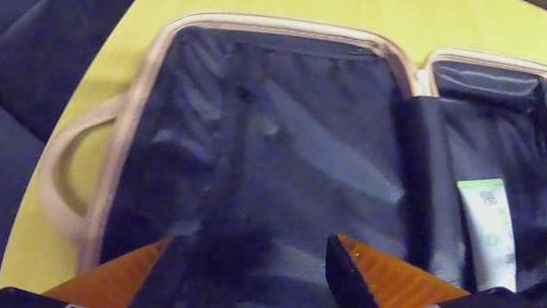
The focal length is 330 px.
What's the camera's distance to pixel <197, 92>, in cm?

Its depth is about 25.5 centimeters.

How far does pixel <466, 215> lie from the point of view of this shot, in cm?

Close to 25.6 centimeters.

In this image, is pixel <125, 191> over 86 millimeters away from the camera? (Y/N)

Y

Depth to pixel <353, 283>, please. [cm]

Pixel <353, 283> sits about 10.8 centimeters away.

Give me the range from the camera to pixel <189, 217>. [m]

0.225 meters or so.

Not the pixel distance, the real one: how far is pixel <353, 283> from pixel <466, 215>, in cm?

I get 20.9 centimeters.

